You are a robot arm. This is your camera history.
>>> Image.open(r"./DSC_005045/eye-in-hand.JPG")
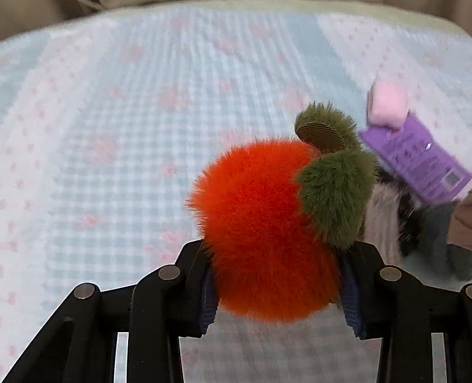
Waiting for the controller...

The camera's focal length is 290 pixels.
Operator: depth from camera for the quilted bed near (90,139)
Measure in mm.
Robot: 328 mm.
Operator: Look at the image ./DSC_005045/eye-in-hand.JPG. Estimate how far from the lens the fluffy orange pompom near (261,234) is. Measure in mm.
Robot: 88 mm.
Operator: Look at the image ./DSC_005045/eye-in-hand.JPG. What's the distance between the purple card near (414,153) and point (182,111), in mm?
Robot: 298 mm.
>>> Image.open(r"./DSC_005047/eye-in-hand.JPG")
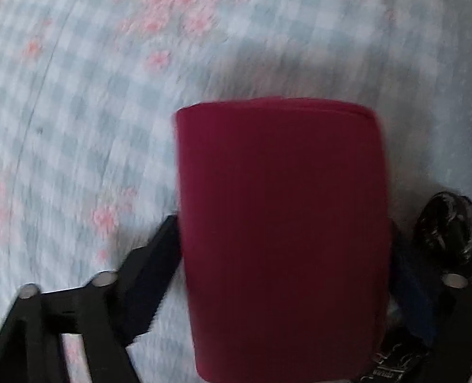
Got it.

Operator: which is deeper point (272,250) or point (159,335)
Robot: Point (159,335).
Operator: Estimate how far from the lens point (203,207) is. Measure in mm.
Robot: 79 mm.
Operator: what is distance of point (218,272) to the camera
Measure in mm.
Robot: 79 mm.
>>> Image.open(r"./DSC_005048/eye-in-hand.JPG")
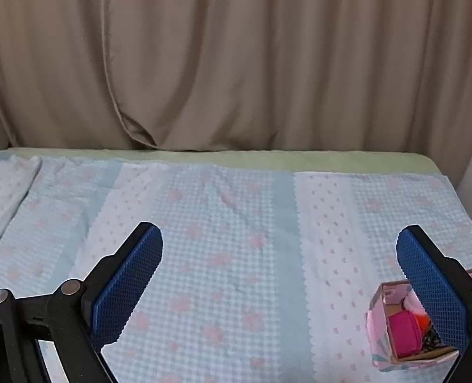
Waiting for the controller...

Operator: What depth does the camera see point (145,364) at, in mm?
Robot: 511 mm.
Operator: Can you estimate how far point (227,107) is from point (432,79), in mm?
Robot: 730 mm.
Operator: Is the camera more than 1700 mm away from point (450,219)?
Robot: No.
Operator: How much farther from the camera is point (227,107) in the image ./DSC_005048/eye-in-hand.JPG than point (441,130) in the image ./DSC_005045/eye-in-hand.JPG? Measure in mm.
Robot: 586 mm.
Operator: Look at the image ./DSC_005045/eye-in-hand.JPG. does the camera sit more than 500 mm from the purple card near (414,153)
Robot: No.
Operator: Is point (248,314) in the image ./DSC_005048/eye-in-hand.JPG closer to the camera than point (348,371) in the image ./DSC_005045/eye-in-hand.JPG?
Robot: No.
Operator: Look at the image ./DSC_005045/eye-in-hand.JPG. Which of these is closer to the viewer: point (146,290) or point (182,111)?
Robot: Point (146,290).
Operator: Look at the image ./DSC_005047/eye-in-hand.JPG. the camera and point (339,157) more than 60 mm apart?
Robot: Yes.
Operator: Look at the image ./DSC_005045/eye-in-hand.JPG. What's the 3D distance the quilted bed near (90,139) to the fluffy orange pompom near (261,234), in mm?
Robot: 315 mm.
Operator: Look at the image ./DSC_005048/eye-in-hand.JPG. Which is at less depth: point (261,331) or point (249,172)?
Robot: Point (261,331).
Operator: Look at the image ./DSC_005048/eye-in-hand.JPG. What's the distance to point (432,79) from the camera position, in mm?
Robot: 797 mm.
